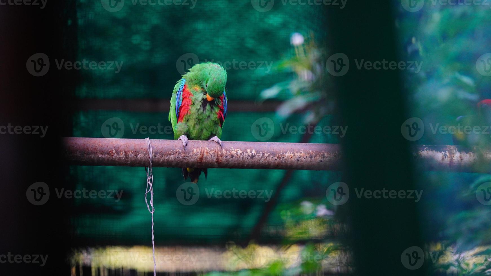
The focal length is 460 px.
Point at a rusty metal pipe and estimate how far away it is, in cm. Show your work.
Location: (203, 153)
Opposite edges: (65, 151), (340, 157)
Size in the image = sqrt((340 - 65)^2 + (157 - 151)^2) = 275 px
True size: about 51.8 cm
Distance from the camera = focal length * true size / size in the image = 460 * 51.8 / 275 = 86.6 cm
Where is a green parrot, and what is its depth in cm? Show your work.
Location: (199, 108)
Opposite edges: (191, 181), (206, 62)
Size in the image = sqrt((206 - 191)^2 + (181 - 62)^2) = 120 px
True size: about 29.5 cm
Distance from the camera = focal length * true size / size in the image = 460 * 29.5 / 120 = 113.1 cm
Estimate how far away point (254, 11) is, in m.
0.994
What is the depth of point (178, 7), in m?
0.998
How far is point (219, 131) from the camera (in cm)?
115.5
